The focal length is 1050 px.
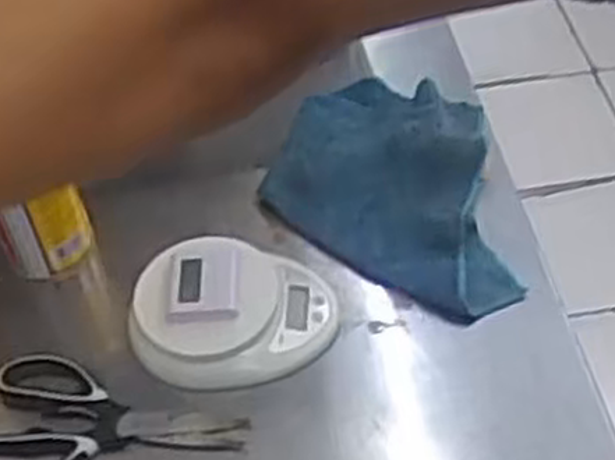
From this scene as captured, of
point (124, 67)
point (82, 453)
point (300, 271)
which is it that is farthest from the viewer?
point (300, 271)

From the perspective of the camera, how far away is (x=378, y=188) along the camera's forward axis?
2.850 ft

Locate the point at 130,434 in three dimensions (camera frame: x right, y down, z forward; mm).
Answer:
(-124, 143, 756)

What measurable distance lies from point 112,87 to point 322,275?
1.633ft

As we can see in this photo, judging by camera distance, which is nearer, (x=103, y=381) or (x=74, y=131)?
(x=74, y=131)

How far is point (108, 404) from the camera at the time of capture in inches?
30.16

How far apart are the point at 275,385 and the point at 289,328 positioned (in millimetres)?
43

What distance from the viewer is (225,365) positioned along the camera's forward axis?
0.772 metres

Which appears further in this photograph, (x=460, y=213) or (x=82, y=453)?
(x=460, y=213)

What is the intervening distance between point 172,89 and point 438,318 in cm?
48.7

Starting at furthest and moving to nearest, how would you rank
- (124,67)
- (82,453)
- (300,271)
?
(300,271) > (82,453) > (124,67)

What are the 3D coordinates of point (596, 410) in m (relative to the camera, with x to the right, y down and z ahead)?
(0.209, 0.130, 0.759)

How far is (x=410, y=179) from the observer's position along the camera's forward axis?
87.0 cm

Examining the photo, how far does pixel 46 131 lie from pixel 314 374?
45.8cm

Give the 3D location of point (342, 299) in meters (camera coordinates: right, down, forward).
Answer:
(0.027, 0.053, 0.820)

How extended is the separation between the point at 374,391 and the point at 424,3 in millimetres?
447

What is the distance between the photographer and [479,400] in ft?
2.511

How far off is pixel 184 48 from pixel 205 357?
445 mm

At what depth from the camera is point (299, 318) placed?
0.793 meters

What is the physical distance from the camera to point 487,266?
83.4 centimetres

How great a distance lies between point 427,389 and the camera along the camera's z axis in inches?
30.24

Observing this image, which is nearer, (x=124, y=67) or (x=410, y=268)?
(x=124, y=67)

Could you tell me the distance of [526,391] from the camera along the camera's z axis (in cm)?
77.1
